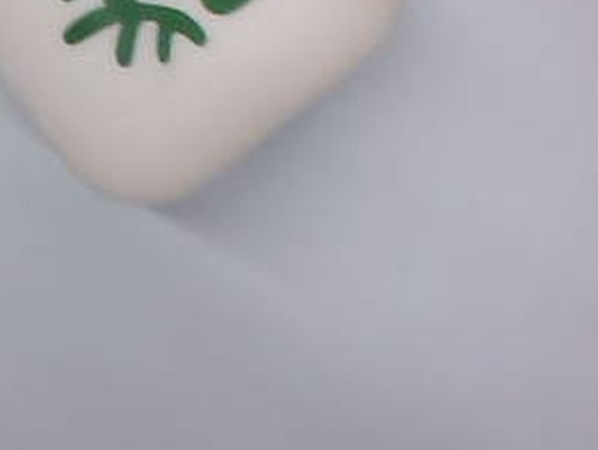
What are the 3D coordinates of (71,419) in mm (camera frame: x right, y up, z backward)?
(-58, -50, -267)

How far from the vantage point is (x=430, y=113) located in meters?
0.27

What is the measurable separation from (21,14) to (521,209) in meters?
0.14

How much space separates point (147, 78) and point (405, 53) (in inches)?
3.52

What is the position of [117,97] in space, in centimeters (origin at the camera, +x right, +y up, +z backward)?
(-3.7, 2.6, -20.7)

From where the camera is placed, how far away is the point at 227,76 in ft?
0.68

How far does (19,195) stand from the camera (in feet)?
0.86

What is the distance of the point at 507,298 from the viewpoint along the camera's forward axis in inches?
10.98

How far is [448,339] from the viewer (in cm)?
27.8

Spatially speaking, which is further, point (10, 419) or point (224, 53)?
point (10, 419)

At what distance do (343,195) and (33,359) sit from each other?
0.297 ft

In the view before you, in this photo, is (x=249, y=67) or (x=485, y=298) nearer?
(x=249, y=67)

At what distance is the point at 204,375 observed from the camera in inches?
10.66

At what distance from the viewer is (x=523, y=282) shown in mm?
279

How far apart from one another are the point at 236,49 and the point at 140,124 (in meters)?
0.03

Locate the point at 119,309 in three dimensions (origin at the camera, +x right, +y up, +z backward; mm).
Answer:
(-46, -22, -267)

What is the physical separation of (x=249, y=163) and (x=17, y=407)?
0.284ft

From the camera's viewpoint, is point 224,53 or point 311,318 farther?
point 311,318

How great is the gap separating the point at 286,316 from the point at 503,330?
5.6 cm

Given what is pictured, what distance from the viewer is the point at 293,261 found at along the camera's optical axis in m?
0.27

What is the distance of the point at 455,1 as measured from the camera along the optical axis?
0.895 ft
